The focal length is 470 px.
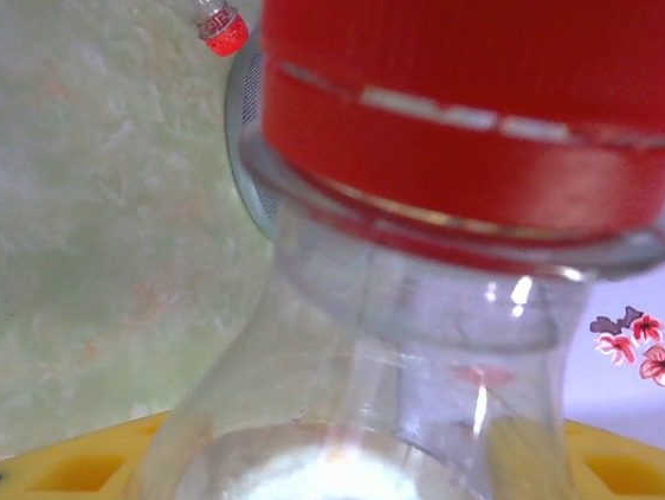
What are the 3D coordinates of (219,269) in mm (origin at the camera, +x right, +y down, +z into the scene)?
(-87, 15, 362)

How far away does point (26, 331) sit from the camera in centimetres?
23.3

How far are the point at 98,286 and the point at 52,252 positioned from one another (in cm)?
3.3

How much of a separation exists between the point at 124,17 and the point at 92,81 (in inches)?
2.01

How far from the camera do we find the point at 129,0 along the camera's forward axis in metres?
0.292

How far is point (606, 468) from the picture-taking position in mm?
69

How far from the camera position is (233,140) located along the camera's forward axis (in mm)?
366

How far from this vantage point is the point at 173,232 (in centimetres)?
32.1

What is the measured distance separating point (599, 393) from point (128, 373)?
0.668m

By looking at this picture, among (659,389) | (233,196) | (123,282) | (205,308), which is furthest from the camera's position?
(659,389)

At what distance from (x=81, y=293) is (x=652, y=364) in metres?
0.736

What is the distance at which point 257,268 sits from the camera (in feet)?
1.330

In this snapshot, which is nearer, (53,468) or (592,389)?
(53,468)

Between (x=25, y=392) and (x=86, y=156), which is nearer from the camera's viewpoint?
(x=25, y=392)

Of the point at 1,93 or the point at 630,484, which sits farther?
the point at 1,93

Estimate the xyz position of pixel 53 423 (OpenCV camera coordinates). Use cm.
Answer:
(-14.6, 9.1, 24.4)

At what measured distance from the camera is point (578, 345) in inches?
27.64

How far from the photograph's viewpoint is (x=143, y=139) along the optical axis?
300 mm

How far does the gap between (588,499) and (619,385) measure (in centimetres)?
74.2

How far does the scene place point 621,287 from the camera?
69.2cm

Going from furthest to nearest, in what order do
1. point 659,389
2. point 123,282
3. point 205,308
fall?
1. point 659,389
2. point 205,308
3. point 123,282

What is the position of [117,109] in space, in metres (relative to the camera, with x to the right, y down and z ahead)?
(-0.129, -0.084, 0.283)

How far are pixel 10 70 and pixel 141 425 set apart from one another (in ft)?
0.740
